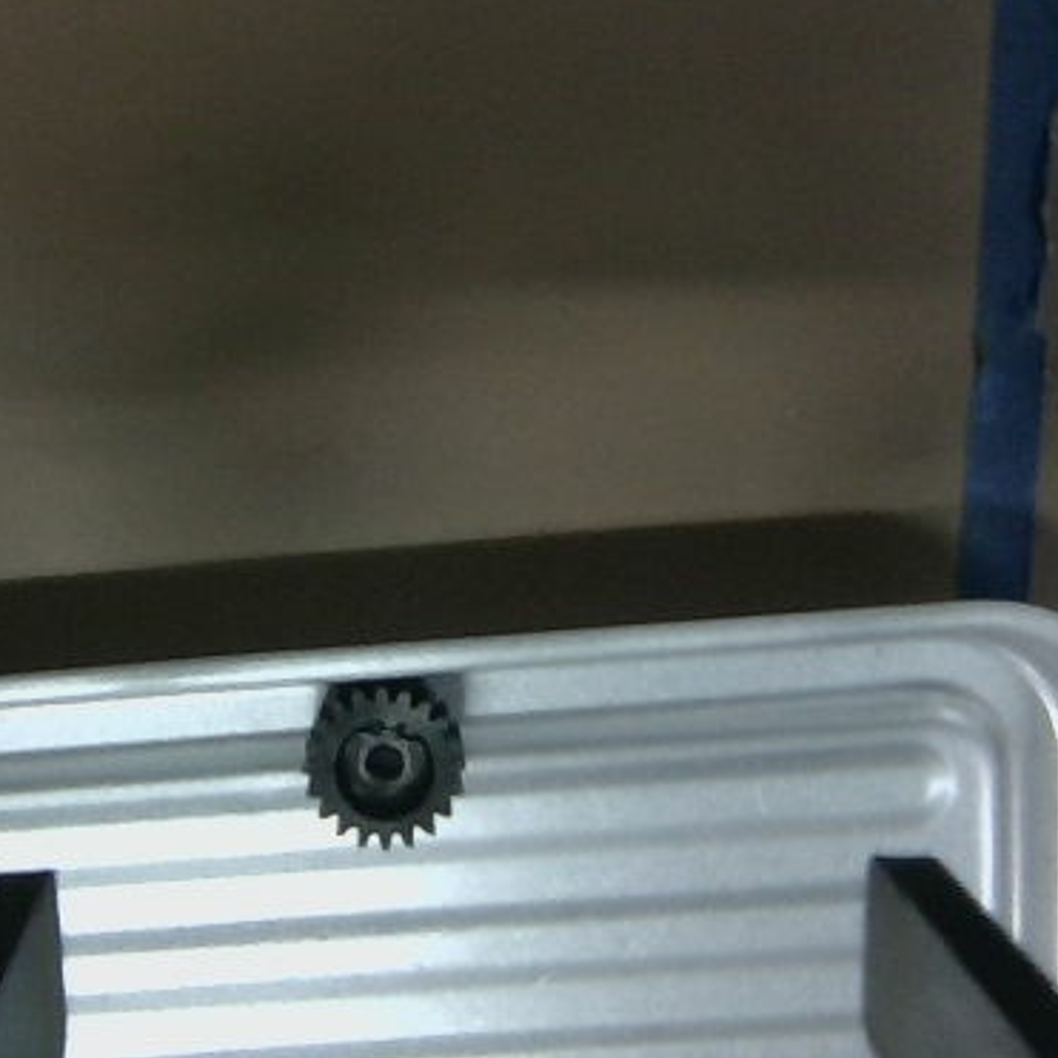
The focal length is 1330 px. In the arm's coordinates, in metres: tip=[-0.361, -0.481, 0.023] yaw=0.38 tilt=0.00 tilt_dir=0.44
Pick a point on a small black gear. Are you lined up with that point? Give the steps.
Small black gear: pixel (386, 754)
Spot straight below the gripper: (445, 841)
Error right in the image: about -0.007 m
Error up in the image: about 0.010 m
Image right, in the arm's axes = (cos(yaw), sin(yaw)) = (cos(0.38), sin(0.38)) = (0.929, 0.371)
Image up, in the arm's axes = (-sin(yaw), cos(yaw)) = (-0.371, 0.929)
Move = error right * image right + error up * image up = -0.007 * (0.929, 0.371) + 0.010 * (-0.371, 0.929) = (-0.010, 0.007) m
New position = tip + move = (-0.361, -0.481) + (-0.010, 0.007) = (-0.371, -0.474) m
Distance to move = sqrt((-0.010)^2 + 0.007^2) = 0.012 m
Lined up (within 0.02 m)? 0.012 < 0.02, so yes
